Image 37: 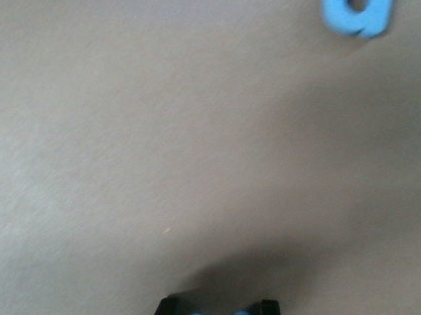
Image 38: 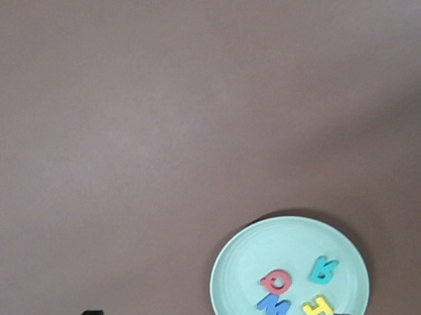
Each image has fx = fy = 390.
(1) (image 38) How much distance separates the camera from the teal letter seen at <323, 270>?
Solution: ~47.3cm
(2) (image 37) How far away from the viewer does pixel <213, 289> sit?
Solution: ~15.2cm
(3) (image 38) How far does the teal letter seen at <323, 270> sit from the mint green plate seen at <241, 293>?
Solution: ~11.4cm
